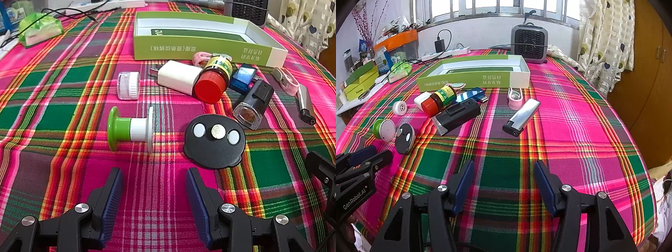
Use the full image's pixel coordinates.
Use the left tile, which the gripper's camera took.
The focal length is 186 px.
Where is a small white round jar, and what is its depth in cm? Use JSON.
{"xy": [129, 85], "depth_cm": 16.2}
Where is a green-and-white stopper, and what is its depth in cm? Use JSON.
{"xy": [130, 128], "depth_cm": 12.3}
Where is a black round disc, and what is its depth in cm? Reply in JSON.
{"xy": [215, 142], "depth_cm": 12.7}
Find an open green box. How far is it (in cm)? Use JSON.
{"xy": [202, 49], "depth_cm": 22.2}
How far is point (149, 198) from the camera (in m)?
0.12
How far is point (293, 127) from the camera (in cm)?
15.8
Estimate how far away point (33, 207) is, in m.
0.10
